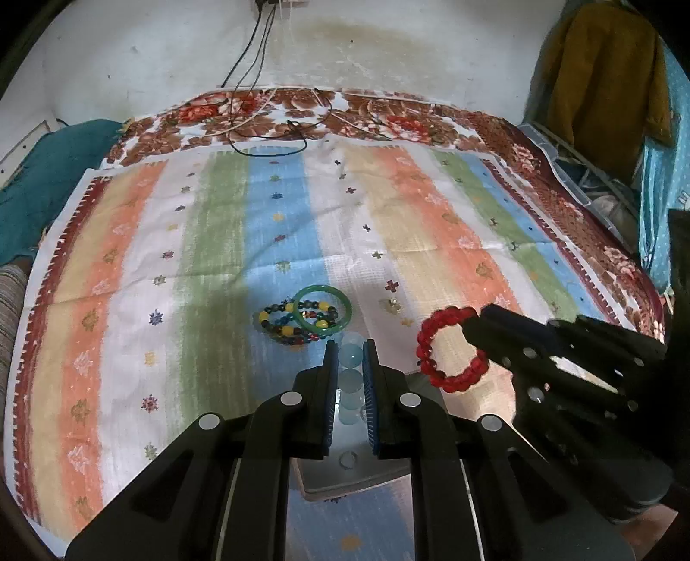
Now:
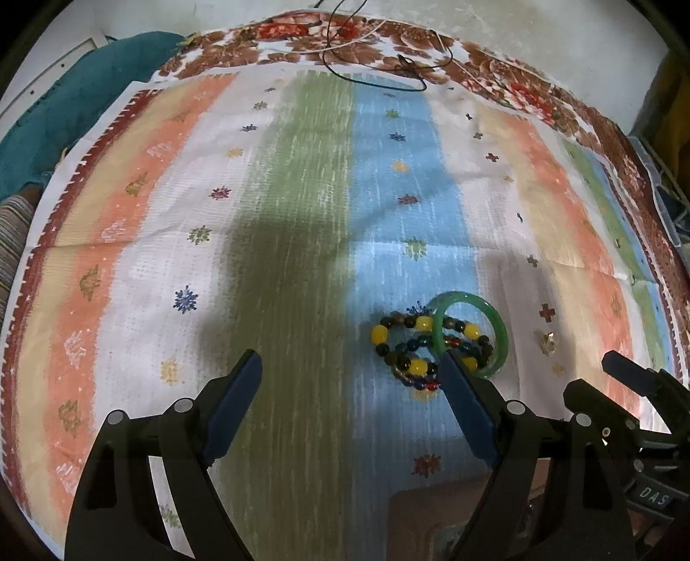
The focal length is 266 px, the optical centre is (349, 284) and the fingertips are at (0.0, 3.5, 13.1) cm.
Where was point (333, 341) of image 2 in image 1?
[238, 325]
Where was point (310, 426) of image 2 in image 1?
[228, 373]
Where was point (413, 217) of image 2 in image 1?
[282, 248]
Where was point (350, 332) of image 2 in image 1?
[247, 319]
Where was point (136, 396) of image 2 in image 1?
[129, 379]
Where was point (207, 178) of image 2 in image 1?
[157, 246]
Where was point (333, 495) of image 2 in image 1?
[245, 409]
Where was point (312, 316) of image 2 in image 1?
[225, 315]
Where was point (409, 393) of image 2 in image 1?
[286, 347]
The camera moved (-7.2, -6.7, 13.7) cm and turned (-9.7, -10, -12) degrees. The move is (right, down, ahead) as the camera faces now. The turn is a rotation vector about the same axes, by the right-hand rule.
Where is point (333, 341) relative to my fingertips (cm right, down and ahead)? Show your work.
Match in image 1: (238, 325)
Lens distortion: small
With the camera's turn undone = (238, 325) rotated by (9.7, 10, 12) degrees = (288, 261)
Parallax in y = 261 − 341 = -80 px
Pixels from centre = 261 − 284 = -23 px
Depth = (focal length × move down − pixels from centre × move ahead) ÷ parallax = (266 × (-6.7) − (-23) × 13.7) ÷ (-80) = (-1782.2 − (-315.1)) ÷ (-80) = -1467.1 ÷ (-80) = 18.3 cm
Right of the camera = (x − centre x) × depth ÷ focal length = (333 − 349) × 18.3 ÷ 266 = -1.1 cm
Down from the camera = (y − centre y) × depth ÷ focal length = (341 − 284) × 18.3 ÷ 266 = 3.9 cm
Offset = (right, down, depth) − fingertips = (-1.1, 3.9, 18.3) − (0.0, 3.5, 13.1) = (-1.1, 0.4, 5.2) cm
Between the fingers? no
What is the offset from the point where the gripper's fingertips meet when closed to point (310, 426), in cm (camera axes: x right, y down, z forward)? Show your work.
Match in image 1: (228, 373)
Lens distortion: large, but it has little effect on this depth
With the camera's turn undone = (228, 373) rotated by (9.7, 10, 12) degrees = (273, 302)
Parallax in y = 302 − 426 = -124 px
Pixels from centre = 302 − 284 = 18 px
Depth = (focal length × move down − pixels from centre × move ahead) ÷ parallax = (266 × (-6.7) − 18 × 13.7) ÷ (-124) = (-1782.2 − 246.6) ÷ (-124) = -2028.8 ÷ (-124) = 16.4 cm
Right of the camera ≈ -2.7 cm
Down from the camera ≈ 9.8 cm
Offset = (right, down, depth) − fingertips = (-2.7, 9.8, 16.4) − (0.0, 3.5, 13.1) = (-2.7, 6.3, 3.3) cm
Between the fingers? no
